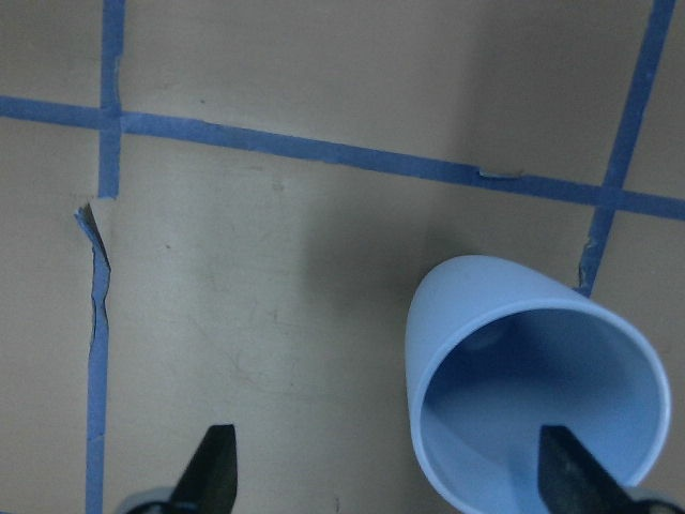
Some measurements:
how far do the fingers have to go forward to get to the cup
~0.083 meters.
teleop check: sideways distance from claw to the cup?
Right by 0.068 meters.
